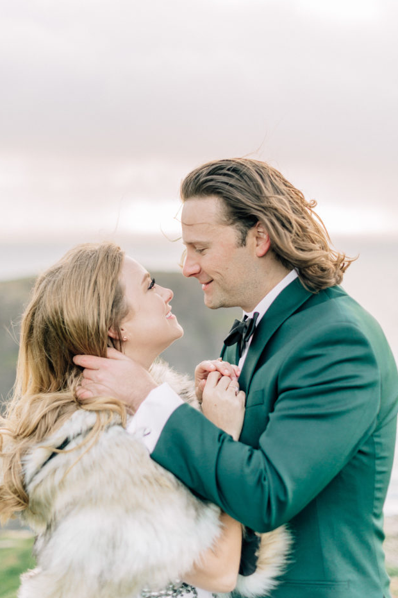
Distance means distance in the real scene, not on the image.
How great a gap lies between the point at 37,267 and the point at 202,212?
0.94 metres

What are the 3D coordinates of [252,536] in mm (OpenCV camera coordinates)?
(241, 1062, 2578)

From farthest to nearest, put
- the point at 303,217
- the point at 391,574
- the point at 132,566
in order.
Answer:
1. the point at 391,574
2. the point at 303,217
3. the point at 132,566

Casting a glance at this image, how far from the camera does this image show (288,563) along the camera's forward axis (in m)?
2.47

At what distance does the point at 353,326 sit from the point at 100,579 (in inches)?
56.1

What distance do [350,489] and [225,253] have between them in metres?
1.34

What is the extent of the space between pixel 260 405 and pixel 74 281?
105 cm

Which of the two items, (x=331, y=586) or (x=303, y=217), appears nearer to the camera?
(x=331, y=586)

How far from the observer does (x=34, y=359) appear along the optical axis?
280cm

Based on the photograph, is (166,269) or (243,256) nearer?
(243,256)

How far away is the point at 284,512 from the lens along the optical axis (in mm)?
2116

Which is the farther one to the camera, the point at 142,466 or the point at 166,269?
the point at 166,269

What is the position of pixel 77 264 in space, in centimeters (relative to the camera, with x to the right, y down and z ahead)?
(-59, -17, 278)

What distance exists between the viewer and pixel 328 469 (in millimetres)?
2188

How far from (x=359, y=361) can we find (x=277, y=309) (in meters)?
0.59

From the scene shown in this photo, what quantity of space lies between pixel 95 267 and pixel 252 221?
34.4 inches

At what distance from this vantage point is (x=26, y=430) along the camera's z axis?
2.52m

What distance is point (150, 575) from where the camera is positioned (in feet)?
7.41

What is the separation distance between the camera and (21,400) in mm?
2800

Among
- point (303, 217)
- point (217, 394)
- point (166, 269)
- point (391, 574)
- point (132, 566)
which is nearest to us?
point (132, 566)

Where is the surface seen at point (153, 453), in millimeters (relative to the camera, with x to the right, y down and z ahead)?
(-186, 628, 2338)

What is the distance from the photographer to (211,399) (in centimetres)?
264

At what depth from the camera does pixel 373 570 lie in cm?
251
